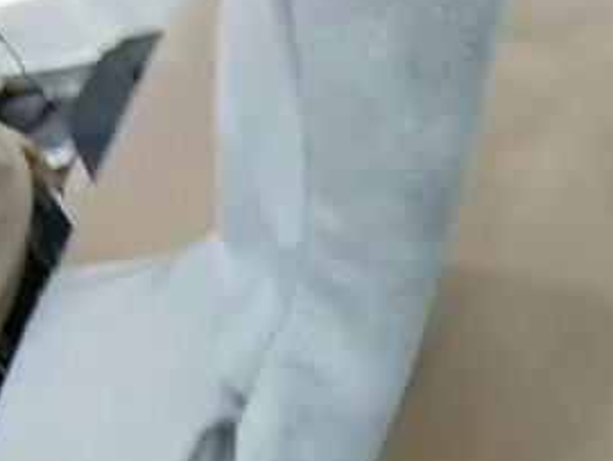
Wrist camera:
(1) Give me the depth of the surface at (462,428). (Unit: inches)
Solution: 17.4 inches
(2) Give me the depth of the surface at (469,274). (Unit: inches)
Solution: 20.0 inches
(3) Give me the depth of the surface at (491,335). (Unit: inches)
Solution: 18.7 inches
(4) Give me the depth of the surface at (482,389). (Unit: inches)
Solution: 17.8 inches
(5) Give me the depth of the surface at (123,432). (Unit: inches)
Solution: 19.9 inches
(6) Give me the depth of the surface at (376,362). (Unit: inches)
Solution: 7.9 inches
